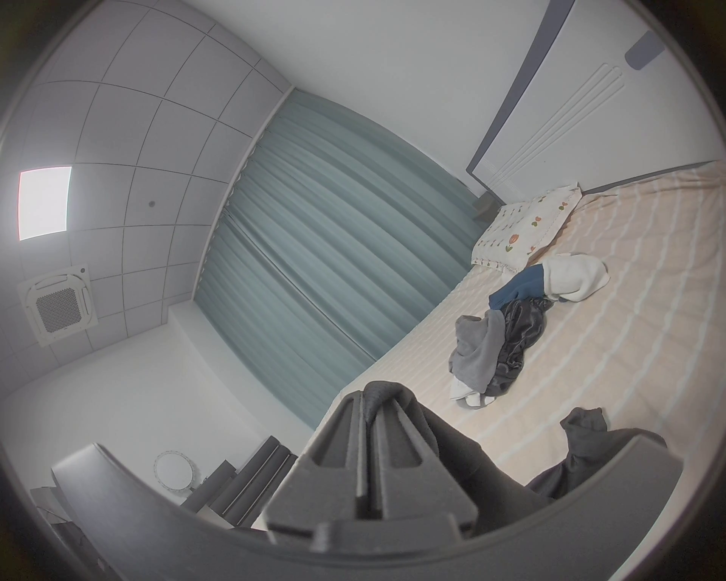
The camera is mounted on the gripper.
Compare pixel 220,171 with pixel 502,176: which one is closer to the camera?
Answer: pixel 502,176
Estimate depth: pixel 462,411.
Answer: 0.42 meters
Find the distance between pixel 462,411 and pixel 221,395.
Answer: 3.09 meters
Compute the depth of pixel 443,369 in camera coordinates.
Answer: 0.65 meters
